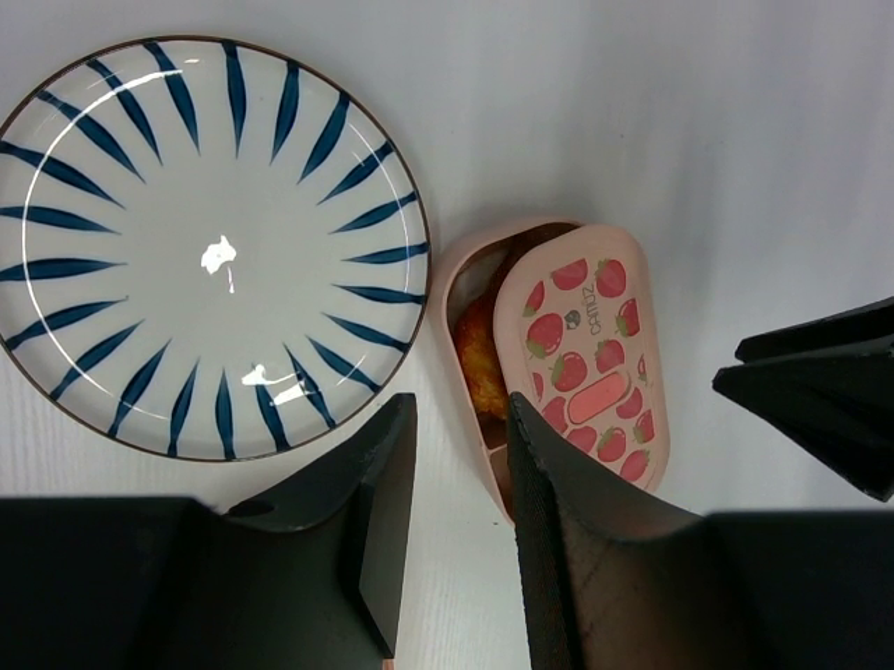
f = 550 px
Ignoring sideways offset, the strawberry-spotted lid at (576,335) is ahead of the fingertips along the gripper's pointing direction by 108 mm.
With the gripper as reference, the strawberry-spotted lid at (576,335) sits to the right.
